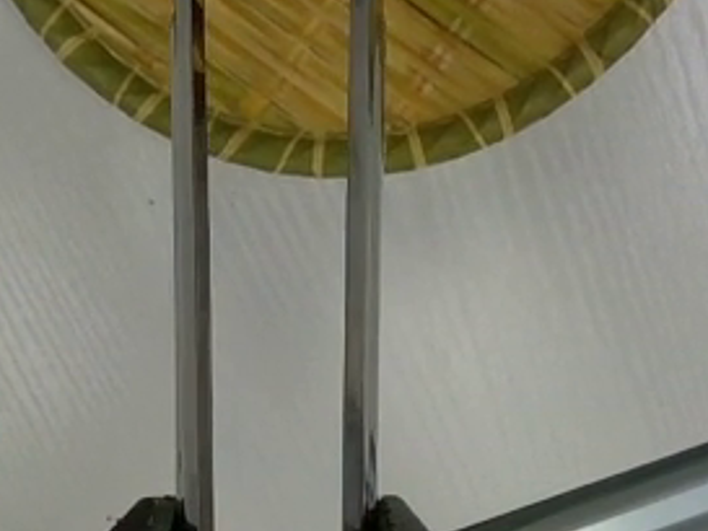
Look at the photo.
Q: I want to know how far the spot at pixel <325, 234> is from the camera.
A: 27.1 cm
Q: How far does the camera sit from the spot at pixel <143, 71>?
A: 24.4 cm
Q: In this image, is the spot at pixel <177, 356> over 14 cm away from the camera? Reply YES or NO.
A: YES
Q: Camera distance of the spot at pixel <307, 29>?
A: 24.8 cm
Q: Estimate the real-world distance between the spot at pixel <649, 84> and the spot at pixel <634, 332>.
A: 6.4 cm
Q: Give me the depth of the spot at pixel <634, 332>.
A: 27.7 cm
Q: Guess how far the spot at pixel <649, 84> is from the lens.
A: 26.3 cm
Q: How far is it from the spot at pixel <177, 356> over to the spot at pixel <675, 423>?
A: 13.8 cm
